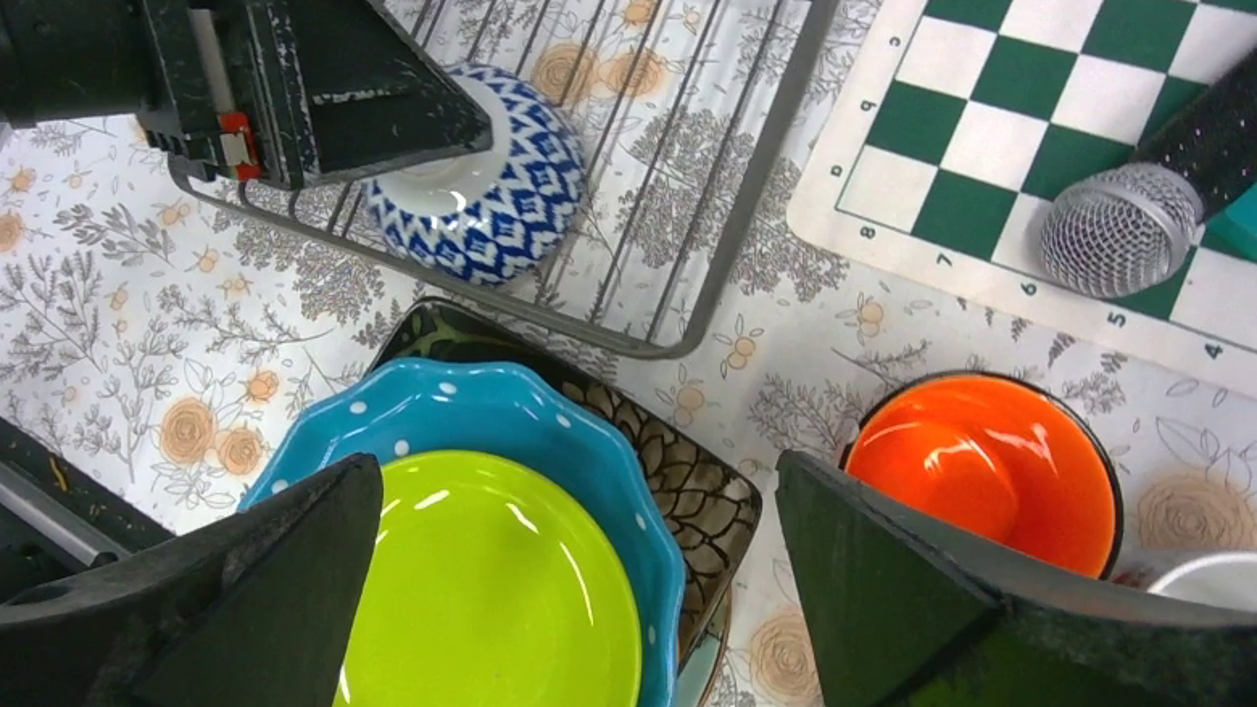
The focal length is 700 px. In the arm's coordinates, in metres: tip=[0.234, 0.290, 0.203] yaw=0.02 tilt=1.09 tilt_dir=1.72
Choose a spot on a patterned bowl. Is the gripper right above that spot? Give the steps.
Patterned bowl: pixel (471, 213)
Going straight down, the gripper lands at: (675, 498)
Offset right in the picture ~ -0.084 m
Offset up in the picture ~ 0.129 m
Picture right, in the arm's axes = (cos(yaw), sin(yaw)) = (cos(0.02), sin(0.02)) = (1.000, 0.020)
Picture up, in the arm's axes = (-sin(yaw), cos(yaw)) = (-0.020, 1.000)
Move = offset right * picture right + offset up * picture up = -0.084 * (1.000, 0.020) + 0.129 * (-0.020, 1.000) = (-0.087, 0.127) m
Goal = tip + move = (0.234, 0.290) + (-0.087, 0.127) = (0.147, 0.417) m
Distance to move = sqrt((-0.087)**2 + 0.127**2) = 0.154 m
Lined up (within 0.02 m)? 0.154 >= 0.02, so no
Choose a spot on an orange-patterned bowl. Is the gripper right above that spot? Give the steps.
Orange-patterned bowl: pixel (974, 448)
Going straight down, the gripper lands at: (675, 498)
Offset right in the picture ~ 0.129 m
Offset up in the picture ~ 0.019 m
Picture right, in the arm's axes = (cos(yaw), sin(yaw)) = (cos(0.02), sin(0.02)) = (1.000, 0.020)
Picture up, in the arm's axes = (-sin(yaw), cos(yaw)) = (-0.020, 1.000)
Move = offset right * picture right + offset up * picture up = 0.129 * (1.000, 0.020) + 0.019 * (-0.020, 1.000) = (0.129, 0.022) m
Goal = tip + move = (0.234, 0.290) + (0.129, 0.022) = (0.363, 0.312) m
Distance to move = sqrt(0.129**2 + 0.022**2) = 0.131 m
Lined up (within 0.02 m)? 0.131 >= 0.02, so no
